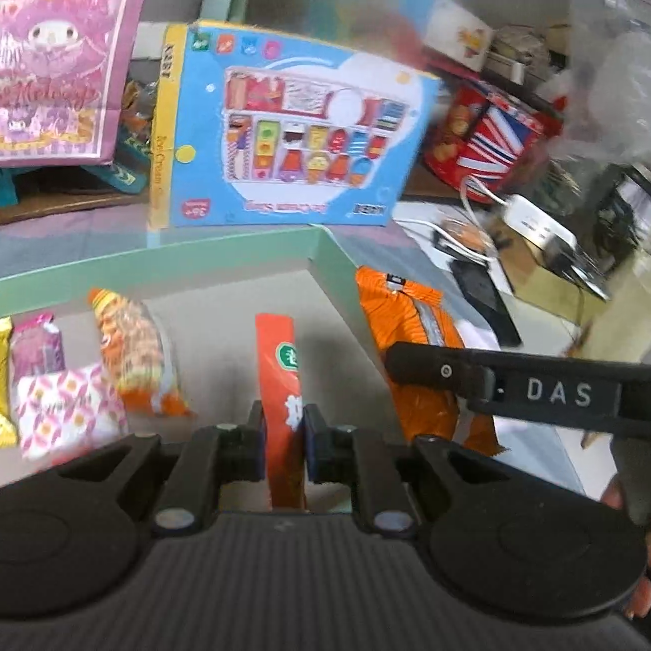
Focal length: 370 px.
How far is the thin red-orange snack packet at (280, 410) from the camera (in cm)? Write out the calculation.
Real span ≈ 1.4 cm
Edge pixels: (263, 412), (301, 409)
Apparent span = √((301 − 263)² + (412 − 409)²) = 38 px
Distance from the camera = focal length × real span / apparent span = 370 × 1.4 / 38 = 13.6 cm
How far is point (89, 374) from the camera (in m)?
0.241
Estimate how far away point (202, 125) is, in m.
0.335
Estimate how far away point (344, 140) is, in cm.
40.1
